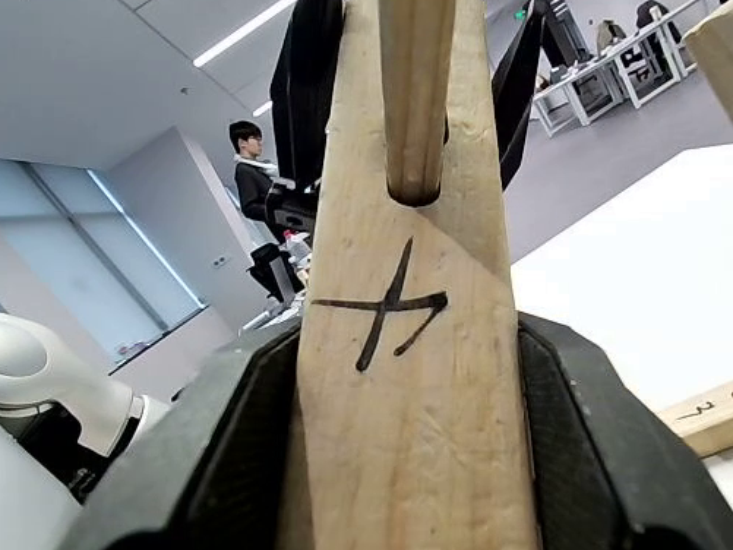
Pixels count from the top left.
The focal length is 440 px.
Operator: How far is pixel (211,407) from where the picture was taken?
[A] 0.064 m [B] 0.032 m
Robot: [A] 0.064 m
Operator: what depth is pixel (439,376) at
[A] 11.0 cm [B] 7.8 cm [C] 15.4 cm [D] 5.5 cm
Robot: [B] 7.8 cm
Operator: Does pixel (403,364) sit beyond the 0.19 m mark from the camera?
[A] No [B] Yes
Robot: [A] No
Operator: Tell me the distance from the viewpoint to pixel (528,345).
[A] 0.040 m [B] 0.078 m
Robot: [B] 0.078 m
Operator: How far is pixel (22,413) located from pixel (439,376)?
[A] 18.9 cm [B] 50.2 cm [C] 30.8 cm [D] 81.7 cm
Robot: [C] 30.8 cm
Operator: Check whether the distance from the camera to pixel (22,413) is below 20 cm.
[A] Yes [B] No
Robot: [B] No
